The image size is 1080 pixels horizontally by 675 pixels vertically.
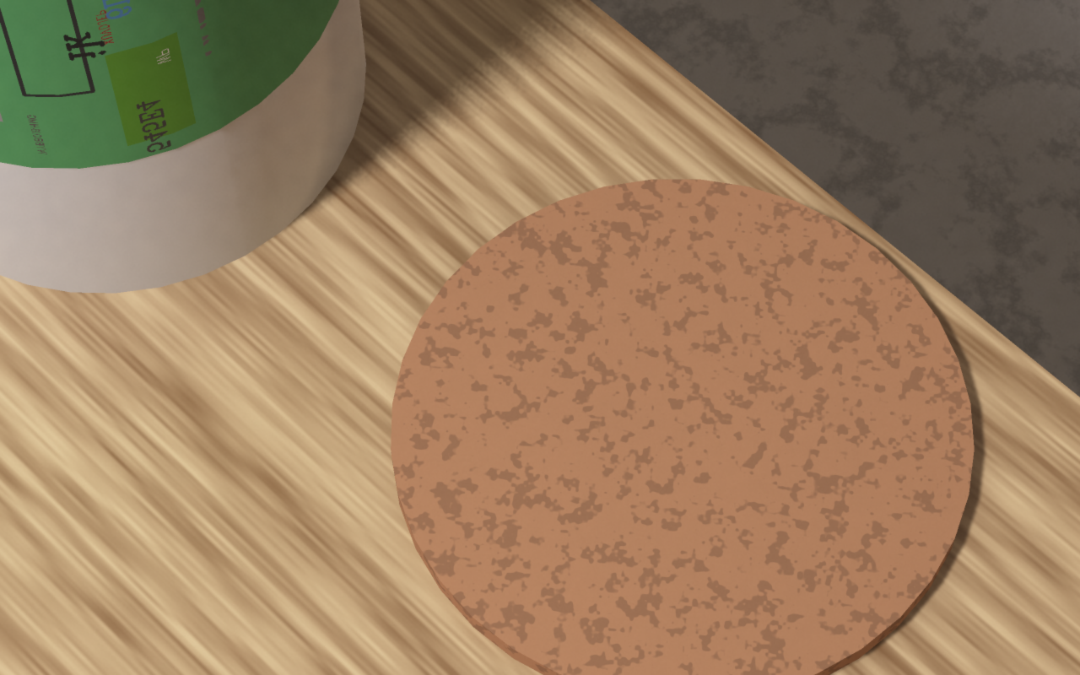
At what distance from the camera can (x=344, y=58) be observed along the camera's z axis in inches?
18.37

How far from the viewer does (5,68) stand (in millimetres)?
413

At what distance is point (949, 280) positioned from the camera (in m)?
1.548

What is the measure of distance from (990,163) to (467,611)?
1.184 m

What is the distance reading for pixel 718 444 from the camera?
454 mm

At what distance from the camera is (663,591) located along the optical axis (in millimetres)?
441

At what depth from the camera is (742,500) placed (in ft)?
1.473

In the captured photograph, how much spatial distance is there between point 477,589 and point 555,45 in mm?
108

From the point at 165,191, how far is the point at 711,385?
0.310ft

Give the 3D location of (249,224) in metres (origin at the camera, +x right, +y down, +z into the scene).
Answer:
(-0.049, -0.019, 0.469)

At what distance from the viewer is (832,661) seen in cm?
43.5

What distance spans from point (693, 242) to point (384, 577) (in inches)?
3.11

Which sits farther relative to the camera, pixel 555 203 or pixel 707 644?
pixel 555 203

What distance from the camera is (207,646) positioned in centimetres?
44.2

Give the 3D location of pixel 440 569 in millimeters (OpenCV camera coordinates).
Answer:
(-16, 37, 443)

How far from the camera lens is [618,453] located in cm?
45.3

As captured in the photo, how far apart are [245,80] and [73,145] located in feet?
0.093

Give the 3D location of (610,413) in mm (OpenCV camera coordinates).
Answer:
(12, 12, 457)
